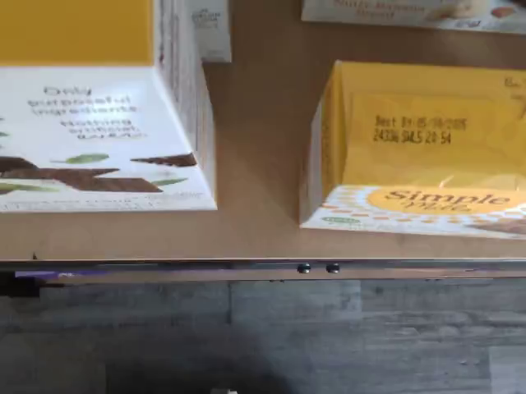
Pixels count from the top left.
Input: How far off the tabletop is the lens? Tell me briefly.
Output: The camera is at 29.1 centimetres.
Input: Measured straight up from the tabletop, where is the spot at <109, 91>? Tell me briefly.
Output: Its height is 17.9 centimetres.
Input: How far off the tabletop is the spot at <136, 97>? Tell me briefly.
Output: It's 17.6 centimetres up.
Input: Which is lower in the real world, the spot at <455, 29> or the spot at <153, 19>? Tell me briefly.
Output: It's the spot at <455, 29>.
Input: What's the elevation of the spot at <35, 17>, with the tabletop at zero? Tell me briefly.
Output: It's 19.2 centimetres up.
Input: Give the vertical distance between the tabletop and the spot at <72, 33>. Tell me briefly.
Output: It's 19.1 centimetres up.
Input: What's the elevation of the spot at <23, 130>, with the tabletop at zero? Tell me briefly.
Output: Its height is 15.7 centimetres.
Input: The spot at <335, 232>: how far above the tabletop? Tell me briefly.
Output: Its height is 0.0 centimetres.
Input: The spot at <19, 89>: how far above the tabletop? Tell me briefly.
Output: Its height is 18.2 centimetres.
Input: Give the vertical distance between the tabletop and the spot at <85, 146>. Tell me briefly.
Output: Its height is 14.1 centimetres.
